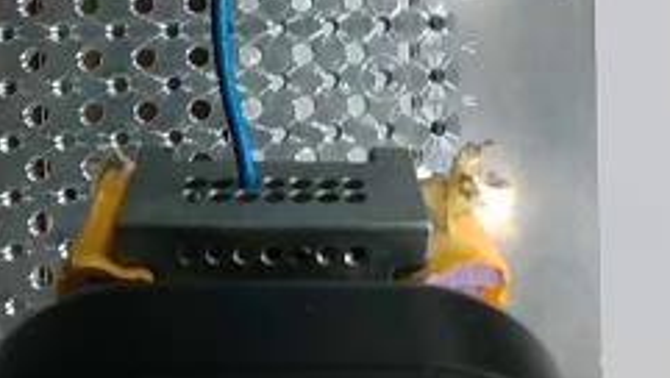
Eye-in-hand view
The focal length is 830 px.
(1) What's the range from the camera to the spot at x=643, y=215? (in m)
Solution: 0.345m
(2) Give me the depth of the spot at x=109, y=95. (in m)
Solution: 0.306m
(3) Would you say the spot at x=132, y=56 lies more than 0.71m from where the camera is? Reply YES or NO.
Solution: NO
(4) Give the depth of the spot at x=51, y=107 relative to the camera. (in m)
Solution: 0.303m
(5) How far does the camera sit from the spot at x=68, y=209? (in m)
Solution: 0.306m
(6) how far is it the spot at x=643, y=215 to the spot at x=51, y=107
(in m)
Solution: 0.236m
